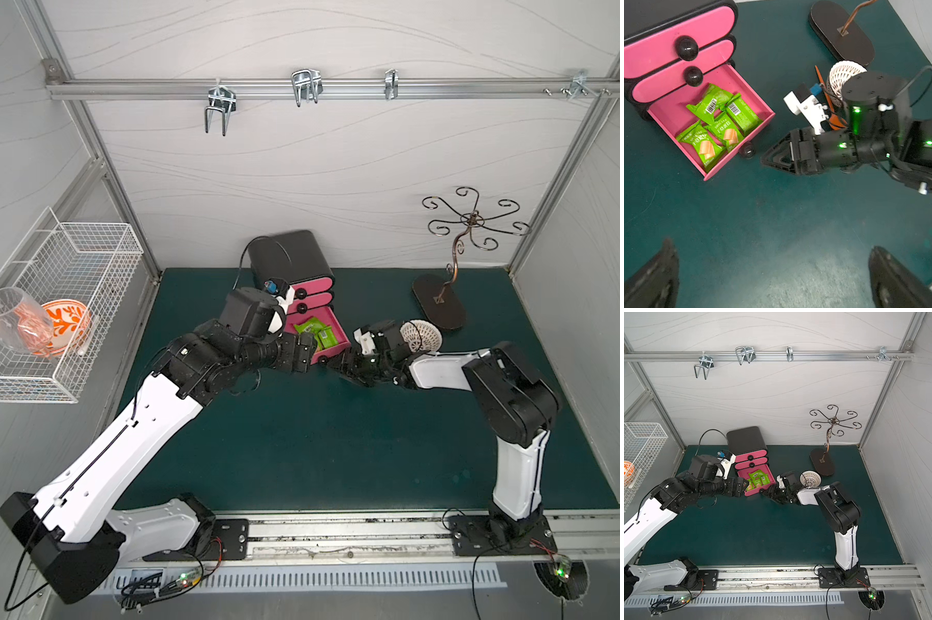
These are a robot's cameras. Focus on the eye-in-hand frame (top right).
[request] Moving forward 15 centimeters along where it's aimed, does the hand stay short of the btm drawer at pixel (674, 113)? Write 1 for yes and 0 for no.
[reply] 1
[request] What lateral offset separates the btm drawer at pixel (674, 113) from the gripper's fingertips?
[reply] left: 18.6 centimeters
